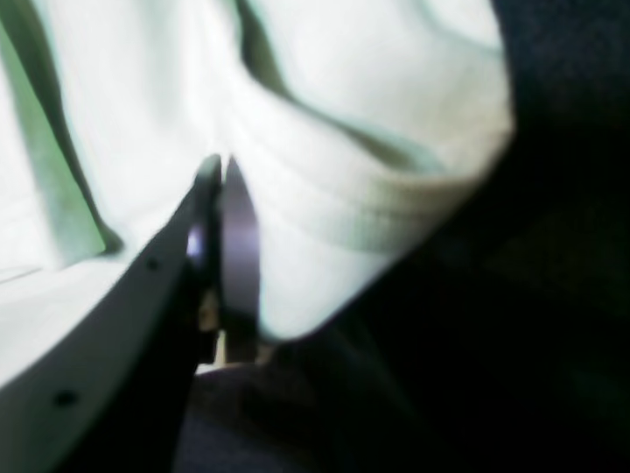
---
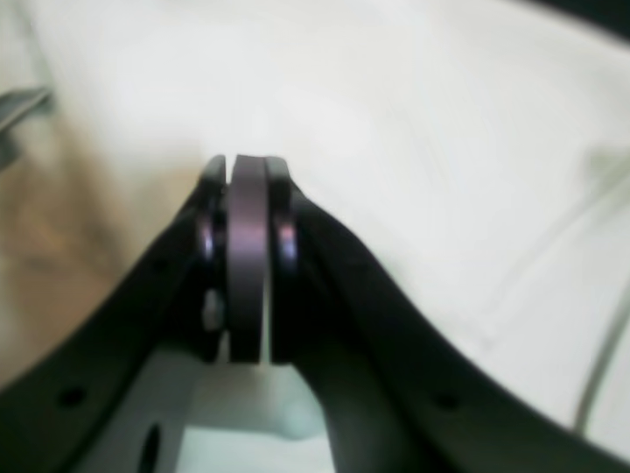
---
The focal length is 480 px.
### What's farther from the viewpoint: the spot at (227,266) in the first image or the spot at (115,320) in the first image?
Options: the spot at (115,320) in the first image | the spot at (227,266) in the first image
the spot at (227,266) in the first image

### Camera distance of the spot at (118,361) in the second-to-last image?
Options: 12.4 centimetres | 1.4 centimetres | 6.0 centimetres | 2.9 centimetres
6.0 centimetres

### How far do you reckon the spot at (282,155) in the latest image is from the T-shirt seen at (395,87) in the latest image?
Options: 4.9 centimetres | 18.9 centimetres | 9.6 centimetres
4.9 centimetres

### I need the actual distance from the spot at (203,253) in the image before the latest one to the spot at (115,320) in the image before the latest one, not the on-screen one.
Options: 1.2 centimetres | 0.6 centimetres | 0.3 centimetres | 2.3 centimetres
2.3 centimetres

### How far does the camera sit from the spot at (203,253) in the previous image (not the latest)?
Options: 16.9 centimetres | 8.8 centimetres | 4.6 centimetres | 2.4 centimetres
8.8 centimetres

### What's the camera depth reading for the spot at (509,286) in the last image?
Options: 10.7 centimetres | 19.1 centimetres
19.1 centimetres

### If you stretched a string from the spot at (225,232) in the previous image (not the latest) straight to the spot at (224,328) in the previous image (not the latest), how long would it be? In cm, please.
2.0 centimetres

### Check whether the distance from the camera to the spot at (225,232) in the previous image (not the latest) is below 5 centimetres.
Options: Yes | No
No

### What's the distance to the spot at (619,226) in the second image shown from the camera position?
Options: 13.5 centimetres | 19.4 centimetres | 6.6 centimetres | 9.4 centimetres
19.4 centimetres

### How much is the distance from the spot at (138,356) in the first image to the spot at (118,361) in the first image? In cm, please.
0.3 centimetres

